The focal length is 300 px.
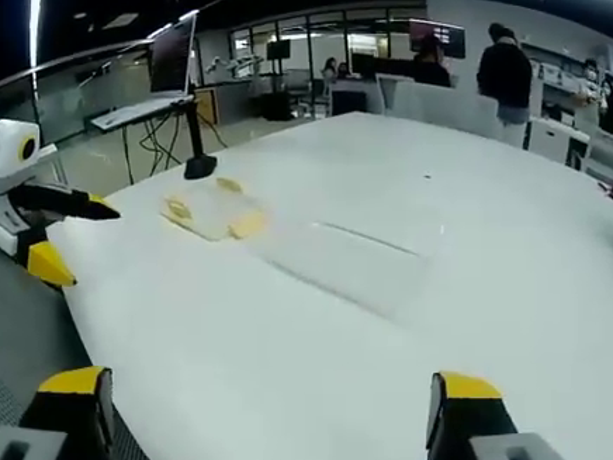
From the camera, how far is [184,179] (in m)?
0.572

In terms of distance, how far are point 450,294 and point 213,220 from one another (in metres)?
0.326

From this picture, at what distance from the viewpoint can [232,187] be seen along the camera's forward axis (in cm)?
46.0

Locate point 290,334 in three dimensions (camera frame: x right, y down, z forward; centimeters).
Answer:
(-1.2, 9.0, 24.5)

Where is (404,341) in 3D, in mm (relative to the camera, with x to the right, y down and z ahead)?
(86, 94, 233)

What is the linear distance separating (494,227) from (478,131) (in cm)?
79.5

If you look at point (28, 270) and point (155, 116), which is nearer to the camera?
point (28, 270)

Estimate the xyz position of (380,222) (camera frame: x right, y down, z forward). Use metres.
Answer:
(0.102, -0.009, 0.399)

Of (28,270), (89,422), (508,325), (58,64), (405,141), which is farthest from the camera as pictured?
(58,64)

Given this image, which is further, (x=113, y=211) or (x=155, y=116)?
(x=155, y=116)

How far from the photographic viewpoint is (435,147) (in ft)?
2.392

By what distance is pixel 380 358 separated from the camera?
8.68 inches

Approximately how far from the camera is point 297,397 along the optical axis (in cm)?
19.2

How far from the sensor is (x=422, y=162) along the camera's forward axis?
61.7 centimetres

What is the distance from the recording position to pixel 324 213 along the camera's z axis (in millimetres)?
427

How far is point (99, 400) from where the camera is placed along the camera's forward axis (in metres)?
0.067

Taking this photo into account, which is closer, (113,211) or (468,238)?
(113,211)

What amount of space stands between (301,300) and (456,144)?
0.734 metres

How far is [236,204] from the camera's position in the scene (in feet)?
1.484

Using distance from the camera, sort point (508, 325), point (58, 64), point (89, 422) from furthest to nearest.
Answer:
point (58, 64) > point (508, 325) > point (89, 422)

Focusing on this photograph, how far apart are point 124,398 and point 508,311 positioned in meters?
0.364

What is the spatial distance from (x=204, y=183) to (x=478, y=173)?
0.580m

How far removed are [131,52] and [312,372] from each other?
6.196 m
